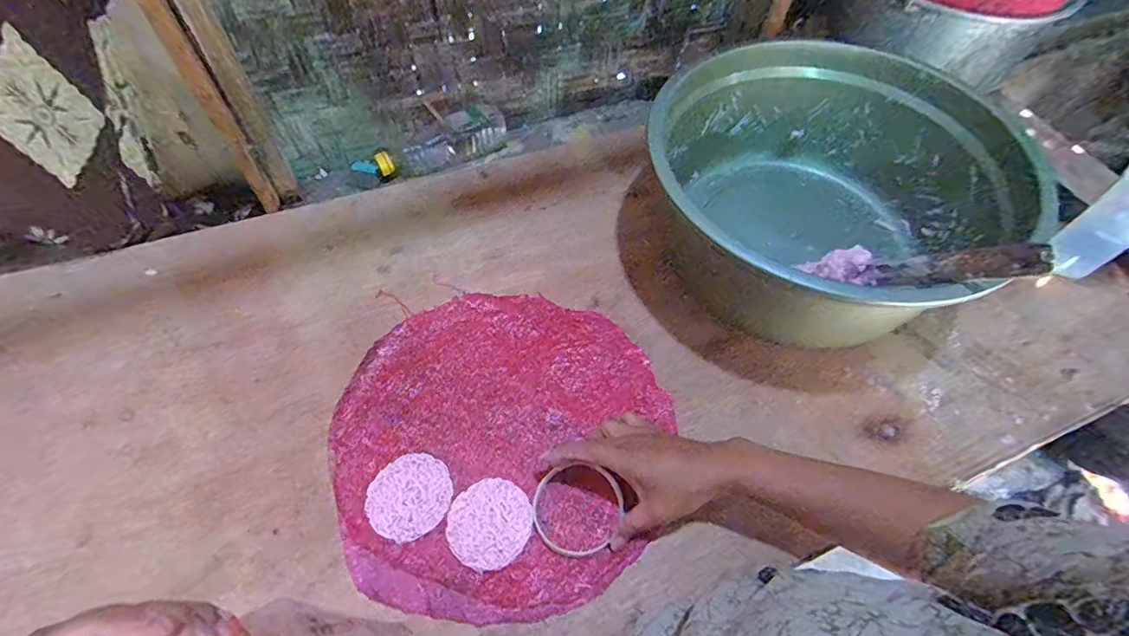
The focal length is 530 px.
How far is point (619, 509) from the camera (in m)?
0.52
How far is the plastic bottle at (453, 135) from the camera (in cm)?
89.0
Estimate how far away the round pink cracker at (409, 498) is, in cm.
51.2
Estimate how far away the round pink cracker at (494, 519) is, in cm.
50.1
